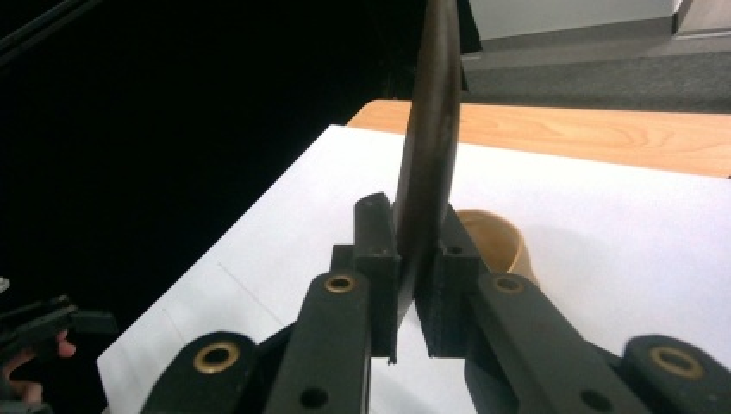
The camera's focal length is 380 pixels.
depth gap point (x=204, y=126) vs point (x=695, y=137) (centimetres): 73.2
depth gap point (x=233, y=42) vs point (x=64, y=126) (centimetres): 21.4
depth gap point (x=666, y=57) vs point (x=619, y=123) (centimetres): 91.3
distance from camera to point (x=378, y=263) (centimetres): 7.7
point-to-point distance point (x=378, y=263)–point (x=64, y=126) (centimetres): 107.9
